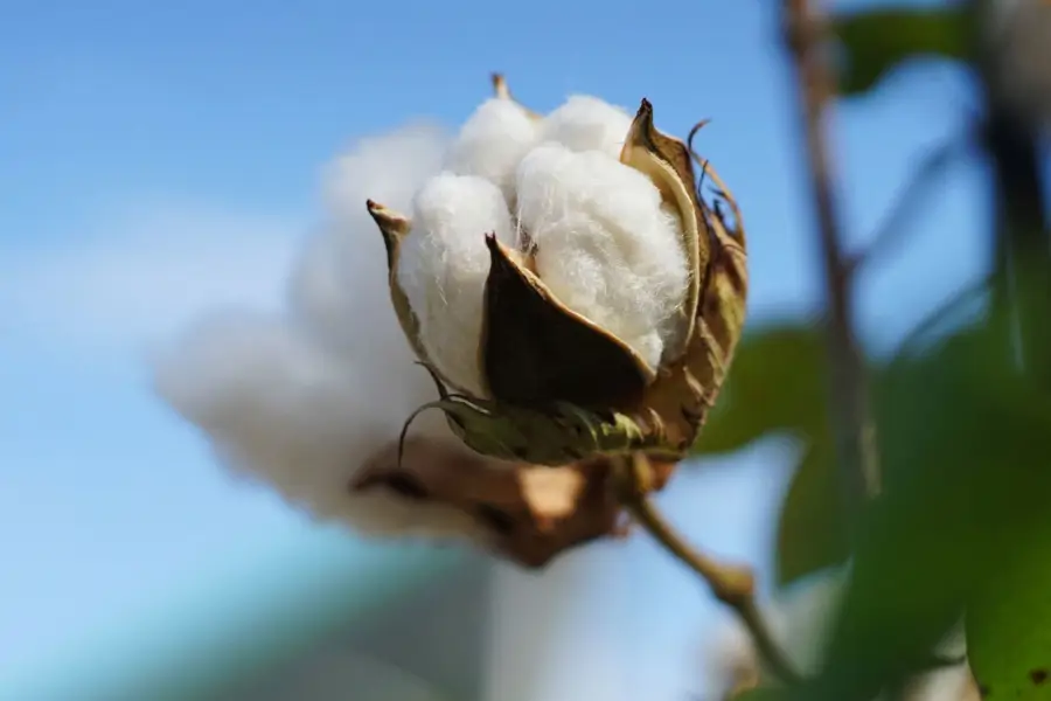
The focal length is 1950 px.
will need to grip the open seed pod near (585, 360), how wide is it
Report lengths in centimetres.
4.9 cm
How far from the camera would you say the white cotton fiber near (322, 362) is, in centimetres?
31.8 cm
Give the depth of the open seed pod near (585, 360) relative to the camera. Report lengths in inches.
10.5 in
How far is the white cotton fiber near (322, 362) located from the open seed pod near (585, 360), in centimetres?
6.5 cm
